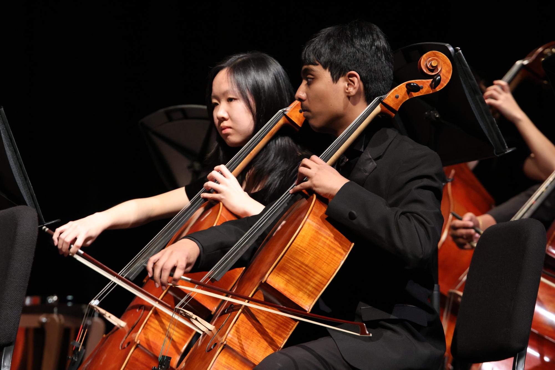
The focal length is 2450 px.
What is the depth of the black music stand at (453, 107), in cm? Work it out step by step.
Edges: (406, 46), (464, 162)
Actual span ~ 31.1 cm
Span in pixels = sqrt((464 - 406)**2 + (162 - 46)**2) = 130 px
Distance from the camera = focal length * actual span / span in pixels = 2450 * 31.1 / 130 = 586.1 cm
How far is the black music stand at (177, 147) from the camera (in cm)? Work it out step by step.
Edges: (162, 108), (192, 181)
Actual span ~ 20.7 cm
Span in pixels = sqrt((192 - 162)**2 + (181 - 108)**2) = 79 px
Distance from the camera = focal length * actual span / span in pixels = 2450 * 20.7 / 79 = 642.0 cm
